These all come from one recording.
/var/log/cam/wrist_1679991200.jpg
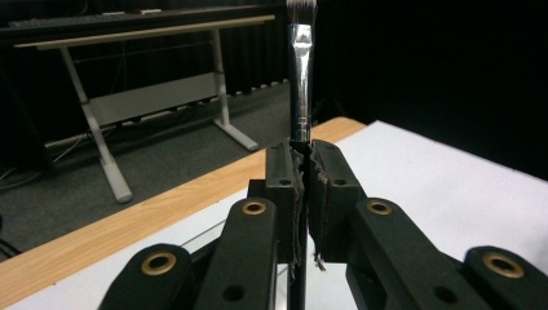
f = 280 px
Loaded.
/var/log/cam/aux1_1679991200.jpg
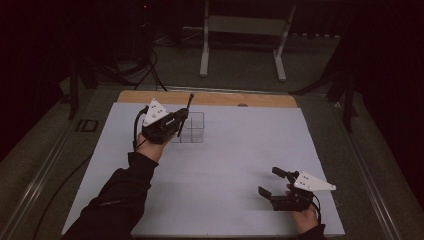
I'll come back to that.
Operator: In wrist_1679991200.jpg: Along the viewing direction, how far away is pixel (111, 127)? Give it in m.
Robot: about 1.97 m
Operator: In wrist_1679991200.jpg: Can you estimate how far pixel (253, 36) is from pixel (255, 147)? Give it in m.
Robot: about 1.11 m
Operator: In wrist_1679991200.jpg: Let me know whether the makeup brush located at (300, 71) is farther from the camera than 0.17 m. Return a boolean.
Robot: false
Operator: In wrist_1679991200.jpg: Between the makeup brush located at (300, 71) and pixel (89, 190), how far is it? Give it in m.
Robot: about 1.63 m
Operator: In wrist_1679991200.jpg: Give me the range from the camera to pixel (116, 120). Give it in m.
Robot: about 1.51 m
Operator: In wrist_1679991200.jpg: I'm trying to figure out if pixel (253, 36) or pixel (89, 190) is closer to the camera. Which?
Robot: pixel (89, 190)
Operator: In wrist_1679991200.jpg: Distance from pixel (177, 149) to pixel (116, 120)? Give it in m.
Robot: about 0.37 m
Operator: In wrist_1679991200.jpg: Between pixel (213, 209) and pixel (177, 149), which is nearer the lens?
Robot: pixel (213, 209)
